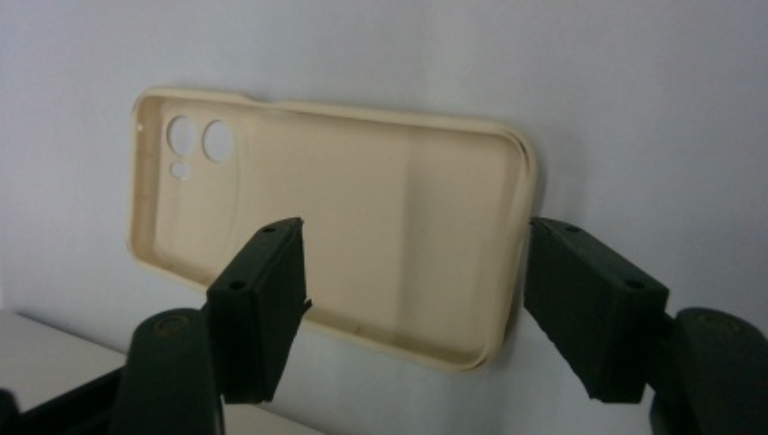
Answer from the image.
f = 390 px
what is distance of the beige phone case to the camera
13.4 centimetres, roughly.
